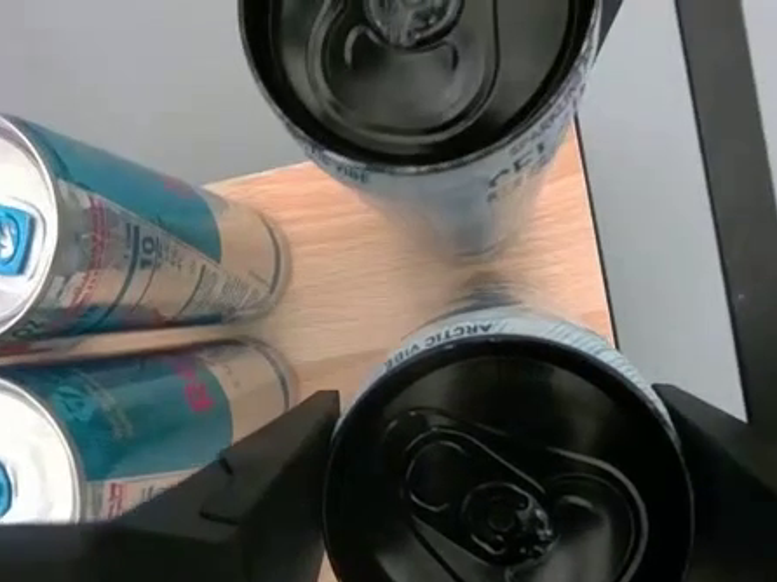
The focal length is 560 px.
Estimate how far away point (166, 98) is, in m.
0.292
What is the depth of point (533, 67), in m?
0.083
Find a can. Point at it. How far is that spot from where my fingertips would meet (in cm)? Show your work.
Where the fingertips would meet: pixel (470, 413), depth ~ 10.9 cm
Can: pixel (37, 241), depth ~ 11.8 cm
Ahead = object depth - fingertip depth = 11.8 - 10.9 = 0.9 cm
Right of the fingertips ~ -9.0 cm
Down from the fingertips ~ -3.5 cm
Distance = sqrt(ahead**2 + right**2 + down**2) = sqrt(0.9**2 + (-9.0)**2 + (-3.5)**2) = 9.7 cm
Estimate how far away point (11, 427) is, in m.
0.119
